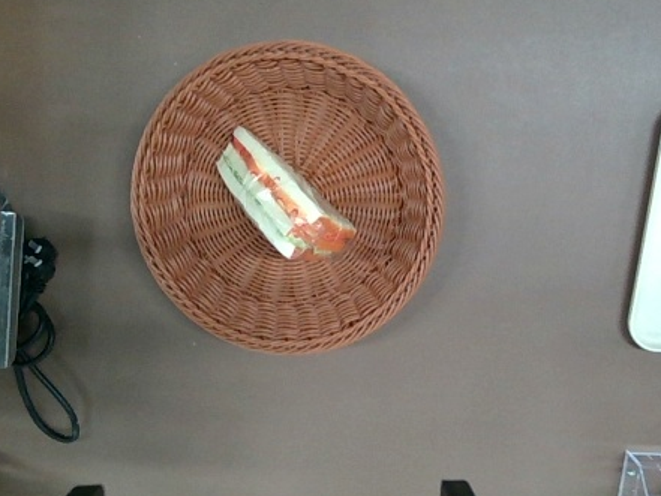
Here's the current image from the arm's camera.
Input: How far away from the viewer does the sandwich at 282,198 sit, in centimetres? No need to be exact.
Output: Roughly 50 centimetres
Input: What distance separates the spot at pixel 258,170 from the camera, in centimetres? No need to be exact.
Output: Roughly 52 centimetres
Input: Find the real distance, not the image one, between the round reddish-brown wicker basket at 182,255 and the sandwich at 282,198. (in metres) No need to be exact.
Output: Roughly 0.15 metres
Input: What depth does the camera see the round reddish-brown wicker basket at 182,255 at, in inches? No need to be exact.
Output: Roughly 23 inches
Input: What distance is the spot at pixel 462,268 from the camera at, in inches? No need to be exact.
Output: Roughly 24 inches
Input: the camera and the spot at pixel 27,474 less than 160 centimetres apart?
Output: Yes
